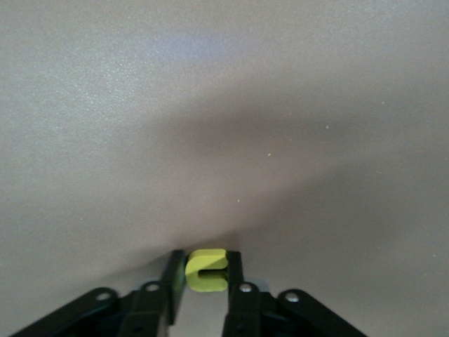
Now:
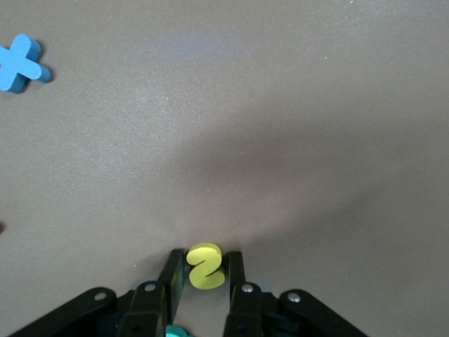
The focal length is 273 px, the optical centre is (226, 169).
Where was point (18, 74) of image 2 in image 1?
out of view
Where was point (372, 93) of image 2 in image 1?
[279, 235]
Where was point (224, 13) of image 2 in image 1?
[143, 145]
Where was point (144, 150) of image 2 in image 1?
[53, 260]
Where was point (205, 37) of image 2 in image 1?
[121, 165]
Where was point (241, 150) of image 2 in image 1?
[149, 271]
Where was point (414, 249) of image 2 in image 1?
out of view
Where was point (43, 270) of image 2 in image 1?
out of view
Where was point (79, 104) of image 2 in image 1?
out of view
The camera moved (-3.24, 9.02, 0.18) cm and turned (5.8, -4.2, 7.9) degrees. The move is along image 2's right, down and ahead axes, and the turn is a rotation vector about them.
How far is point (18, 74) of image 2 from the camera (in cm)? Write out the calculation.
Match in image 1: out of view, so can't triangulate
Depth by eye ≈ 13.9 cm
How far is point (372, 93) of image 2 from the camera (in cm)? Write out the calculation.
Match in image 1: (279, 235)
Lens distortion: small
Corrected for the turn = (279, 235) rotated by (-5.8, 4.2, -7.9) degrees = (313, 257)
Shift in y = 257 - 93 = 164 px
Pixels from centre = 257 - 169 = 88 px
Depth = (focal length × move down - pixels from centre × move ahead) / shift = (273 × 9.02 - 88 × 0.18) / 164 = (2462.46 - 15.84) / 164 = 2446.62 / 164 = 14.9 cm
